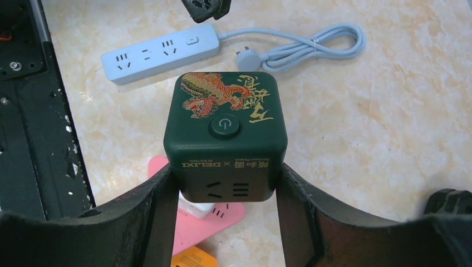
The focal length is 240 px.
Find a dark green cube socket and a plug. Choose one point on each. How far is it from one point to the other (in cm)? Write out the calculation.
Dark green cube socket: pixel (225, 137), depth ≈ 10.4 cm
Plug: pixel (248, 58), depth ≈ 35.8 cm
Difference in the image plane ≈ 11.8 cm
Depth difference = 35.8 − 10.4 = 25.4 cm
Distance = √(difference in the image plane² + depth difference²) = √(11.8² + 25.4²) = 28.0 cm
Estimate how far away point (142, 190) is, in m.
0.099
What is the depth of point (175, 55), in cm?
35.6
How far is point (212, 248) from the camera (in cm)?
35.2
